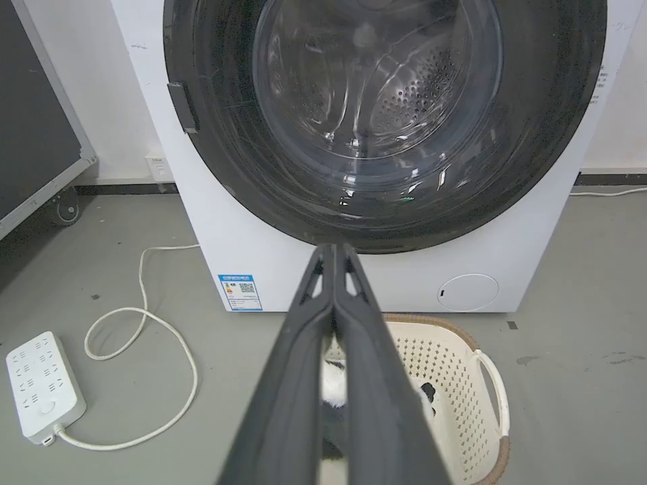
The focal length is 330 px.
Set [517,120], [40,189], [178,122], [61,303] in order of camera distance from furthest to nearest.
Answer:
[40,189], [61,303], [178,122], [517,120]

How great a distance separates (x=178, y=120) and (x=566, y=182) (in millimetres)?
556

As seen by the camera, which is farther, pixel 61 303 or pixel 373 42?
pixel 61 303

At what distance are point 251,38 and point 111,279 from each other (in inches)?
29.76

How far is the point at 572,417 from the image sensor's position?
1.690ft

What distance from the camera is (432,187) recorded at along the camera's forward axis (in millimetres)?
454

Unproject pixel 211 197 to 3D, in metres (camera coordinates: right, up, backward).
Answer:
(-0.178, 0.071, -0.530)

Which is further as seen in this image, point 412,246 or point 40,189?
point 40,189

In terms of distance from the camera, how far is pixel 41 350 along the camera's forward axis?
694 millimetres

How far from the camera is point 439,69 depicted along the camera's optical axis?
0.41 m

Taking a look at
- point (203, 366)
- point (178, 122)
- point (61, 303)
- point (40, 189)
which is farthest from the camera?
point (40, 189)

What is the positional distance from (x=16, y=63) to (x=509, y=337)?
137.2 cm

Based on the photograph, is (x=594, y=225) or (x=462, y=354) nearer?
(x=462, y=354)

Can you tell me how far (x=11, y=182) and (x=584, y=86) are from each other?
47.66 inches

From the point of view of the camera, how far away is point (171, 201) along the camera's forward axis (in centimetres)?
116.7

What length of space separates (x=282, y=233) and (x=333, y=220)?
0.11 metres

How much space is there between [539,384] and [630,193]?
0.82 metres

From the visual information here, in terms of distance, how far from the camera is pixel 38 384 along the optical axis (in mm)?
632

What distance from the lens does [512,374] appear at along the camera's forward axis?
1.914 feet

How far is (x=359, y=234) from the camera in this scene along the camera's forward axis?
0.49 meters

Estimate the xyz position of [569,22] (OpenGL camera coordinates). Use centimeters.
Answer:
(25.3, 22.7, -30.7)

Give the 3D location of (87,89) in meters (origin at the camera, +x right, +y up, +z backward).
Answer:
(-0.713, 0.464, -0.995)

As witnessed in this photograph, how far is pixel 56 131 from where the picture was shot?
3.244 feet
